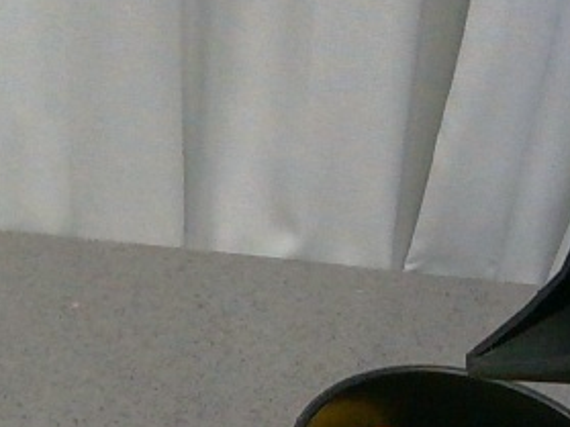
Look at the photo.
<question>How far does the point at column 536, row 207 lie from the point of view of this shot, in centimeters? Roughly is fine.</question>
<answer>70 cm</answer>
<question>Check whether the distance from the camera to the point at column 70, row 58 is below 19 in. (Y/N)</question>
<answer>N</answer>
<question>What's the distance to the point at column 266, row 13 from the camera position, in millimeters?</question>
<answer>648 mm</answer>
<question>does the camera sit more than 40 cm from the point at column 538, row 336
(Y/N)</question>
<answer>N</answer>
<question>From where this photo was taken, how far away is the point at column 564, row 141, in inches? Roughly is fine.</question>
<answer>27 in</answer>
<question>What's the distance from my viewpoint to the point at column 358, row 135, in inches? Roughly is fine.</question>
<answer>26 in</answer>
